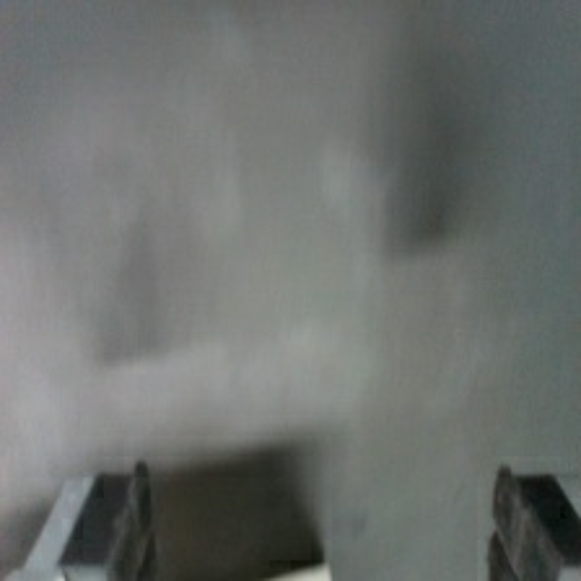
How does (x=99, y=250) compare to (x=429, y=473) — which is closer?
(x=99, y=250)

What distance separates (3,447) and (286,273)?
0.07 meters

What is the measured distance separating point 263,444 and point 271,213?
3.8 cm

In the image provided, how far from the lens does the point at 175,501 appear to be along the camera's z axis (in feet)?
0.35

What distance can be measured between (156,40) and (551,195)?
0.293 ft

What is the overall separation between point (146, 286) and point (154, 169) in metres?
0.01

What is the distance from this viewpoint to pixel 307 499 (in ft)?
0.38

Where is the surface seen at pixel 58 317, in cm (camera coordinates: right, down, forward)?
(-4.9, 0.4, 8.5)

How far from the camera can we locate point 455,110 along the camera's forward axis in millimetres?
86

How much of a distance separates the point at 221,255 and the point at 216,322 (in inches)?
0.40

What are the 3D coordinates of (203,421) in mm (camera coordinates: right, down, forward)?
(-22, 19, 101)

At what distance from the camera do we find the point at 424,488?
0.409ft

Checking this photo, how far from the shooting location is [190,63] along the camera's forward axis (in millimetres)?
73

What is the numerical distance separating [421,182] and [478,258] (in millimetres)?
21

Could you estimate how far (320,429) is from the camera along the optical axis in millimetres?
109

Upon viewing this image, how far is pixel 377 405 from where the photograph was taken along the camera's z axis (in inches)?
4.33

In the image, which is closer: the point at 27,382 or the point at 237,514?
the point at 27,382

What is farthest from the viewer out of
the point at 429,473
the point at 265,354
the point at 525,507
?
the point at 429,473

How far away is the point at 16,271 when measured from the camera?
3.16 inches

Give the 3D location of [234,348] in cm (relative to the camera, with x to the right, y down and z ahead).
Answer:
(-1.4, 0.8, 9.6)

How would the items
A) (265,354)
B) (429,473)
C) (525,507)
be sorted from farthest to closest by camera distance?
(429,473)
(265,354)
(525,507)

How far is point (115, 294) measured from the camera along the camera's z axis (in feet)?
0.28

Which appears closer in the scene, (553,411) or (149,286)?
(149,286)
